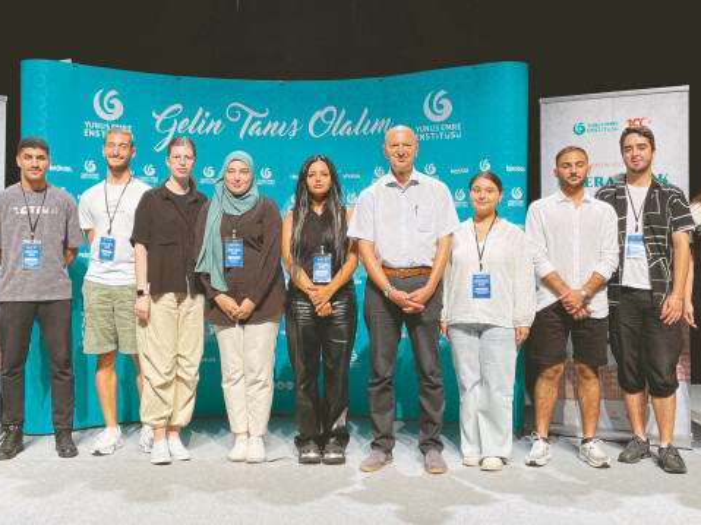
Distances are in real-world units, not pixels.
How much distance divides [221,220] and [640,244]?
7.11ft

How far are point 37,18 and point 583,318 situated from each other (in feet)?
14.4

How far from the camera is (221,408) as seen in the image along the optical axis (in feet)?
15.0

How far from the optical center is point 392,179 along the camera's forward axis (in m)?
3.47

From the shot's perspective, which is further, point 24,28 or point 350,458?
point 24,28

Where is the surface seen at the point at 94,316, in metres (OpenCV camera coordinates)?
(-1.43, 0.30, 3.64)

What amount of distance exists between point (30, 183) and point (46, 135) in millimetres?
515

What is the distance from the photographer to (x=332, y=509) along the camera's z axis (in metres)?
2.76

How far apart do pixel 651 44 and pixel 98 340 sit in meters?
4.60

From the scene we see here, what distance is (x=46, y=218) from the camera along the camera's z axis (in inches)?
139

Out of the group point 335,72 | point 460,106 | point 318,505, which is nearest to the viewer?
point 318,505

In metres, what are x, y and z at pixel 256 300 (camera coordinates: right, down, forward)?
(-0.47, 0.19, 3.35)

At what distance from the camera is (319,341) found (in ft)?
11.3

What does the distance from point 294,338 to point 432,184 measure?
106 cm

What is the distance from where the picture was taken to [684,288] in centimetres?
356

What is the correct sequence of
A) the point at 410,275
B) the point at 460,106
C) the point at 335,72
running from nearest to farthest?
the point at 410,275 → the point at 460,106 → the point at 335,72

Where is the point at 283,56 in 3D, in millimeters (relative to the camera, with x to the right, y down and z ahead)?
(-523, -1597, 5135)

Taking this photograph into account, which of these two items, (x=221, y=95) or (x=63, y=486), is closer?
(x=63, y=486)

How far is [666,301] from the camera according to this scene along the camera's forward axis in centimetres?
351

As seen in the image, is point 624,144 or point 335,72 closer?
point 624,144

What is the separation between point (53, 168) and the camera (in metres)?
3.98

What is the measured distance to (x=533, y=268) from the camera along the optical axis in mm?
3484

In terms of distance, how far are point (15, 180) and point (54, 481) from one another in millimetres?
2760
